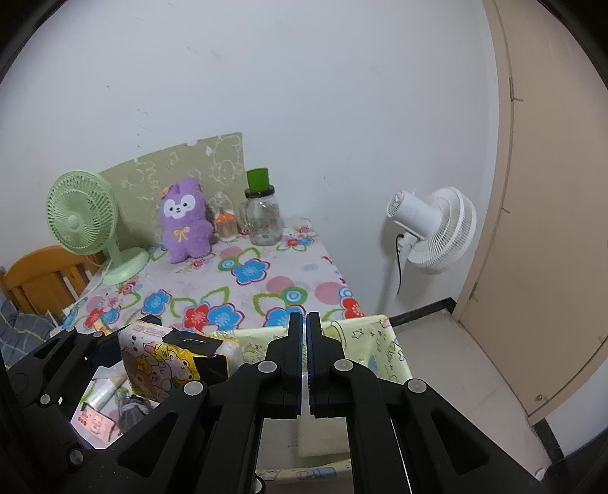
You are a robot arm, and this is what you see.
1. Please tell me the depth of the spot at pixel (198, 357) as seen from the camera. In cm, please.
10.0 cm
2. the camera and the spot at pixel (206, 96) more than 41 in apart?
no
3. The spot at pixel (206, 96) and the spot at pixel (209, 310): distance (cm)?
53.6 cm
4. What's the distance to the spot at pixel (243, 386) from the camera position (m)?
0.066 m
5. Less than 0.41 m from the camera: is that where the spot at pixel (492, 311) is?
no
